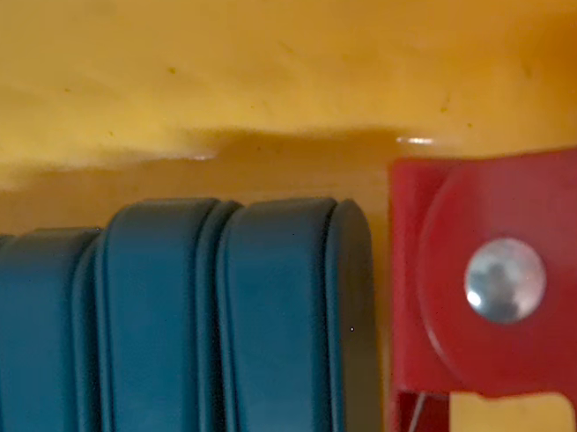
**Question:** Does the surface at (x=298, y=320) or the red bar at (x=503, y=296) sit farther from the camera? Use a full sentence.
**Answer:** Of the two, the surface at (x=298, y=320) and the red bar at (x=503, y=296), the farther is the surface at (x=298, y=320).

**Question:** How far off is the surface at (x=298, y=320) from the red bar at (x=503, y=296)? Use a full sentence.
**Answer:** The red bar at (x=503, y=296) and the surface at (x=298, y=320) are 2.3 inches apart.

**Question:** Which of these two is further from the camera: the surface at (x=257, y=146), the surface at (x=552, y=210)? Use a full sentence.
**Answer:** Between the surface at (x=257, y=146) and the surface at (x=552, y=210), the greater distance from the camera belongs to the surface at (x=257, y=146).

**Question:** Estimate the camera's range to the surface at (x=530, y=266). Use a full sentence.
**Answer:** Seen from the camera, the surface at (x=530, y=266) lies at a depth of 2.9 inches.

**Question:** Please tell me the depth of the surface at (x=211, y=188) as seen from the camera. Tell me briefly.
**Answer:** The depth of the surface at (x=211, y=188) is 6.5 inches.

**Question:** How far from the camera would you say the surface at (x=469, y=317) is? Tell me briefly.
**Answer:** The camera depth at the surface at (x=469, y=317) is 3.0 inches.

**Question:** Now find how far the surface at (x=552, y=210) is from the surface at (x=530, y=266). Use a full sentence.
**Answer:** The Euclidean distance from the surface at (x=530, y=266) to the surface at (x=552, y=210) measures 0.3 inches.

